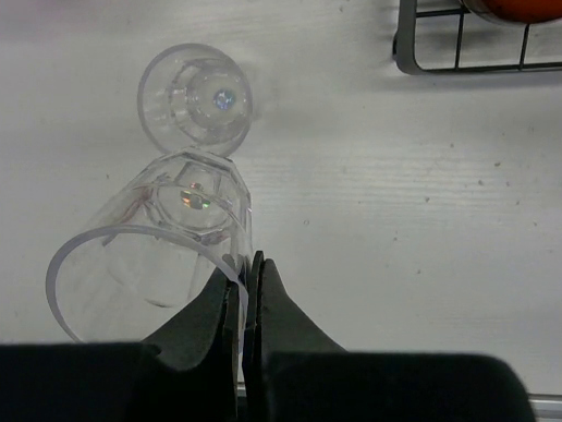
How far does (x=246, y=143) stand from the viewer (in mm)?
303

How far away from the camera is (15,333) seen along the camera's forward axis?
0.377 metres

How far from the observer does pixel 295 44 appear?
280 millimetres

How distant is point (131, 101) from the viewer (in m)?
0.302

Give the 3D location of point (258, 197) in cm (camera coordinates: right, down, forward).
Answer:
(-1.7, -0.9, 31.4)

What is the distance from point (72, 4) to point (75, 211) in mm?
149

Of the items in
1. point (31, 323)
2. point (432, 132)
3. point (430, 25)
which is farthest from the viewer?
point (31, 323)

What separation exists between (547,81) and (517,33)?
3.6 centimetres

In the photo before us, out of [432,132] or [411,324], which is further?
[411,324]

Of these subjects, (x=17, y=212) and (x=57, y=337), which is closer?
(x=17, y=212)

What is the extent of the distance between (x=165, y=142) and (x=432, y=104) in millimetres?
186

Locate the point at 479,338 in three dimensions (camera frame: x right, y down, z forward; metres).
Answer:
(0.154, 0.099, 0.330)

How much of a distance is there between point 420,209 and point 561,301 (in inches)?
5.00

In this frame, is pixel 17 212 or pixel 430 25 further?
pixel 17 212

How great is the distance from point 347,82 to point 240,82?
2.85 inches

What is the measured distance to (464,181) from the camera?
0.295 m

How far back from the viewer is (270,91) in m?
0.290

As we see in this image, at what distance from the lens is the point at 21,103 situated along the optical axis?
1.017 feet

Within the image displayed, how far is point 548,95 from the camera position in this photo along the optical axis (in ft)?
0.899

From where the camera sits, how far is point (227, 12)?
0.912 ft

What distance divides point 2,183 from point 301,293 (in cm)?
25.4

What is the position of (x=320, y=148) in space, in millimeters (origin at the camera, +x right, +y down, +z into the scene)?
(28, -43, 299)

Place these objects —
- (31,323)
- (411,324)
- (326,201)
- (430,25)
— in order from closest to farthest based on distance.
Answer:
(430,25)
(326,201)
(411,324)
(31,323)
